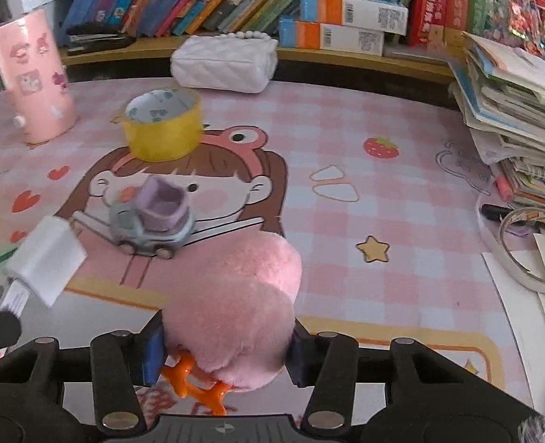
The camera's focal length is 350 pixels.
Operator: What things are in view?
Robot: Books, papers, a tape roll, a small toy car, a white case, a pink round object, a black gripper
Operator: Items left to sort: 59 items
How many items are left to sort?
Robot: There are 59 items left to sort.
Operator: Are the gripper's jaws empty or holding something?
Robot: Holding something
Operator: What depth does the camera see the point at column 235, row 308 at?
Robot: The point at column 235, row 308 appears at a camera distance of 4 in.
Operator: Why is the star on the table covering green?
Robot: The star on the table covering is yellow, not green.
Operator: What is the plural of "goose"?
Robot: The plural of "goose" is "geese".
